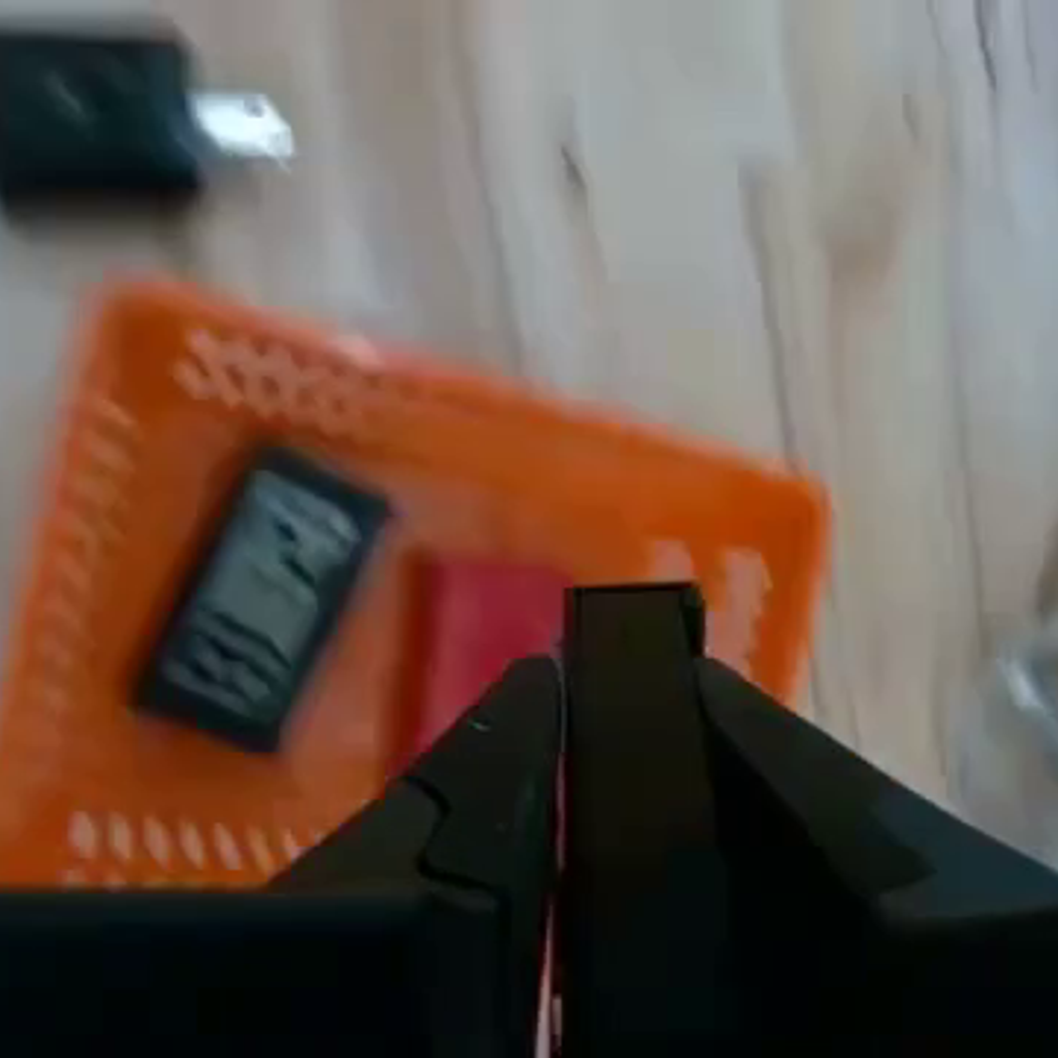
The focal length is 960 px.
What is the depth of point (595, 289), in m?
0.25
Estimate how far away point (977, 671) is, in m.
0.31
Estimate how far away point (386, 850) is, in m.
0.06
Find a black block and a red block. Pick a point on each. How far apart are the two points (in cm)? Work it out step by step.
Black block: at (263, 615), depth: about 20.2 cm
Red block: at (465, 653), depth: about 21.6 cm
Offset across the image: about 4.3 cm
Depth offset = 21.6 - 20.2 = 1.4 cm
Total distance = sqrt(offset across the image^2 + depth offset^2) = sqrt(4.3^2 + 1.4^2) = 4.5 cm
